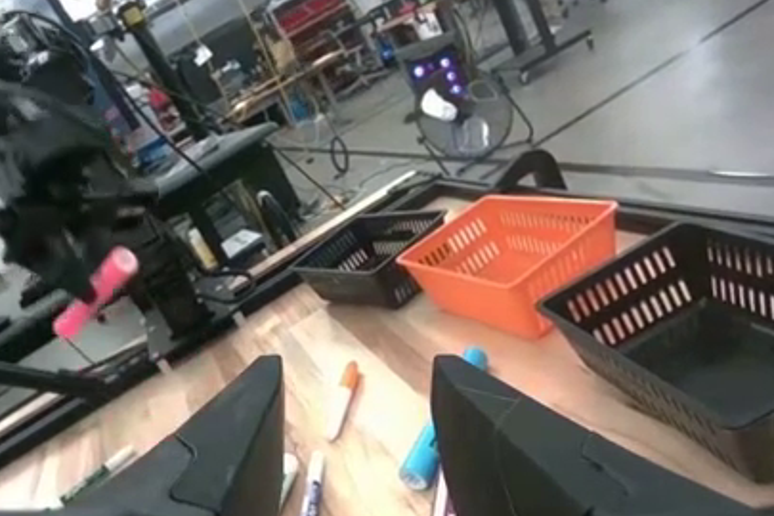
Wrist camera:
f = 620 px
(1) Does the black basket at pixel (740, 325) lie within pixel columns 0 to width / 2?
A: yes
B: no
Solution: B
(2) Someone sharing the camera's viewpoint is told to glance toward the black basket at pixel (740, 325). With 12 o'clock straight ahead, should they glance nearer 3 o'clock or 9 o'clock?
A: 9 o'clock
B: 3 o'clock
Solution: B
